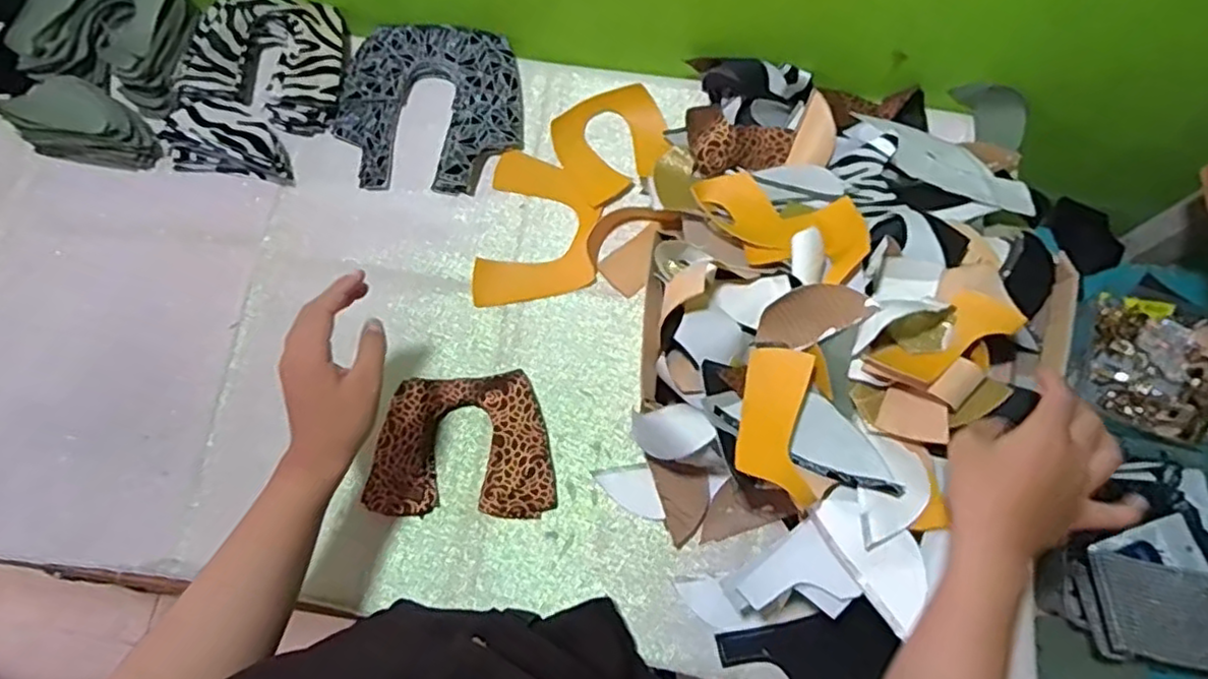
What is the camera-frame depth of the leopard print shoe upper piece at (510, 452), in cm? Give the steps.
Edges: (361, 494), (556, 494)
True size across the line of sight: about 18.1 cm
Size in pixels = 556 - 361 = 195 px
Focal length: about 680 px
Depth = focal length * true size / size in pixels = 680 * 18.1 / 195 = 63.1 cm
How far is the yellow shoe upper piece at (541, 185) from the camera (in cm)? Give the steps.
Edges: (517, 150), (517, 303)
True size across the line of sight: about 15.7 cm
Size in pixels = 303 - 150 = 153 px
Depth = focal length * true size / size in pixels = 680 * 15.7 / 153 = 69.8 cm
